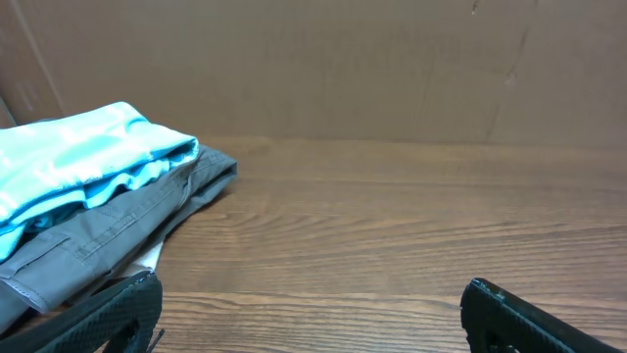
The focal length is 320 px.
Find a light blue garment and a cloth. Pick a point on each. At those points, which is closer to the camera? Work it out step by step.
Light blue garment: pixel (81, 155), depth ~ 31.6 cm
Cloth: pixel (76, 254), depth ~ 24.8 cm
Comparison: 24.8 < 31.6
Closer to the camera: cloth
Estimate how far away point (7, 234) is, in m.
0.246
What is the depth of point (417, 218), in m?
0.411
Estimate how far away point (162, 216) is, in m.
0.323
